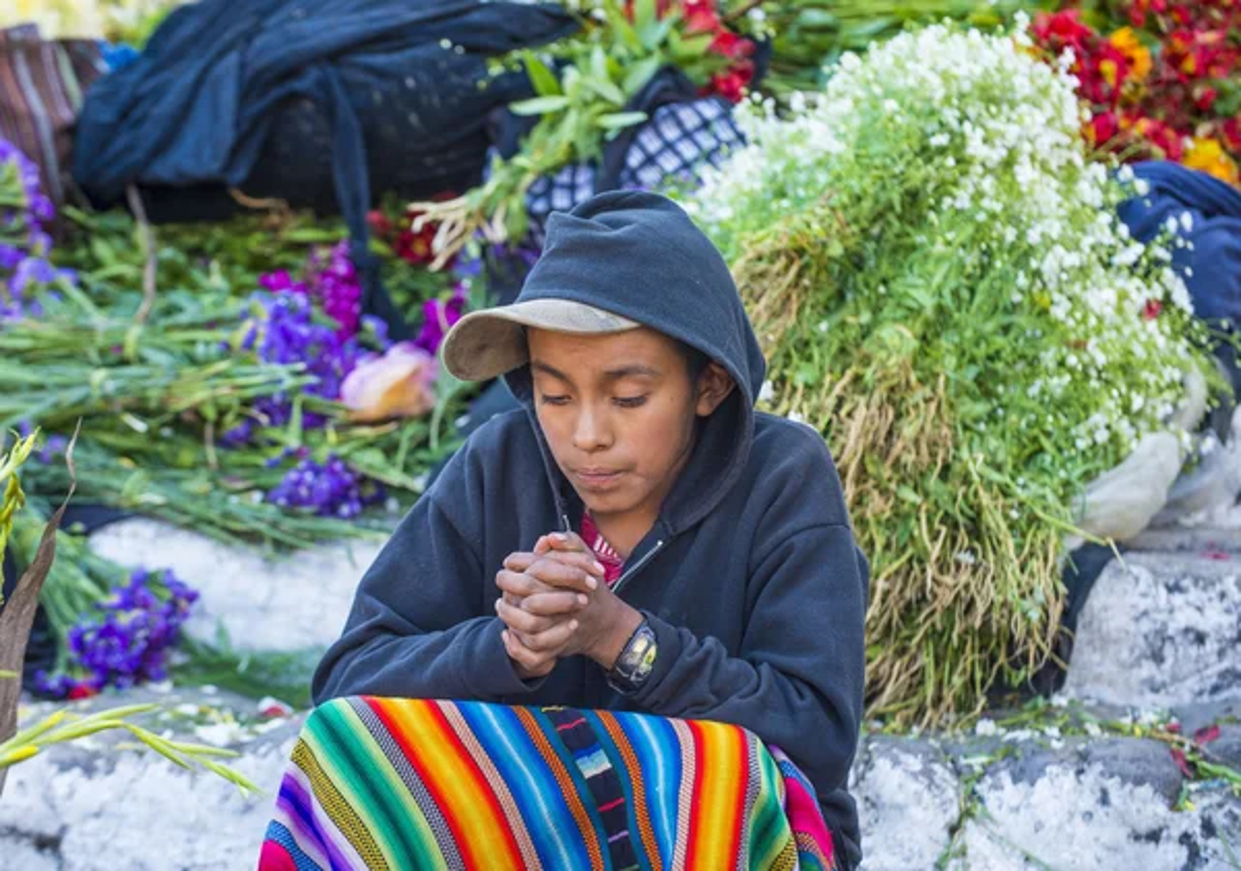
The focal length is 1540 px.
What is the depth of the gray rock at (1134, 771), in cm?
276.6
